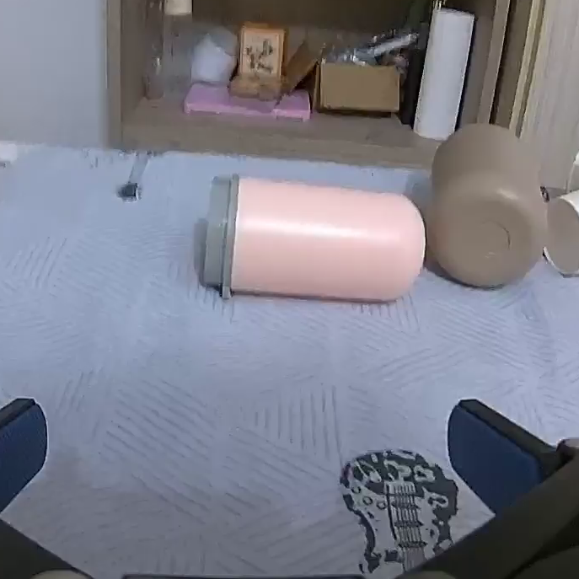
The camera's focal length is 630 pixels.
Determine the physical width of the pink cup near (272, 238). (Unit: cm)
6.0 cm
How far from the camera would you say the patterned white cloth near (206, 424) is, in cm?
26.4 cm
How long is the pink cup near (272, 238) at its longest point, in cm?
11.8 cm
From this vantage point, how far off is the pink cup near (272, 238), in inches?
12.7 in
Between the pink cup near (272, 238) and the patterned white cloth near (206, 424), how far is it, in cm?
10.5 cm
